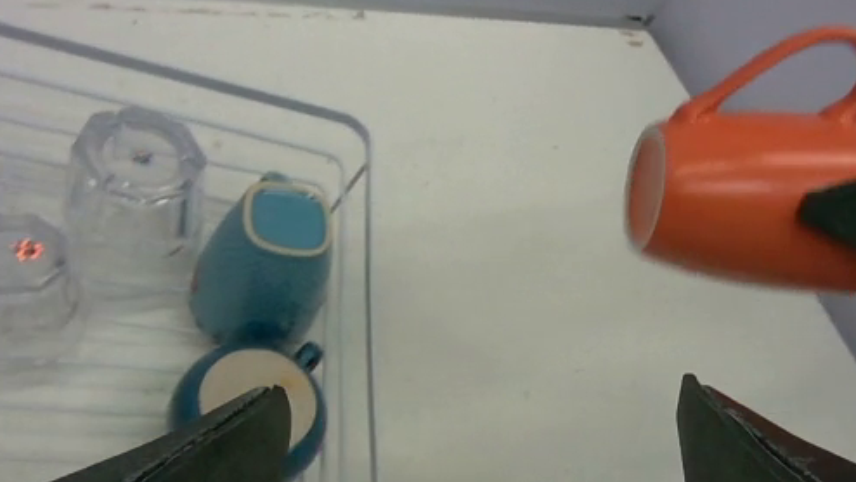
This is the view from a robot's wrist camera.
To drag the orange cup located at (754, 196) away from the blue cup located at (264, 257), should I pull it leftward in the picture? No.
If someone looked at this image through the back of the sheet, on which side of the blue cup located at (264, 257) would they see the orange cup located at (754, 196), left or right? Left.
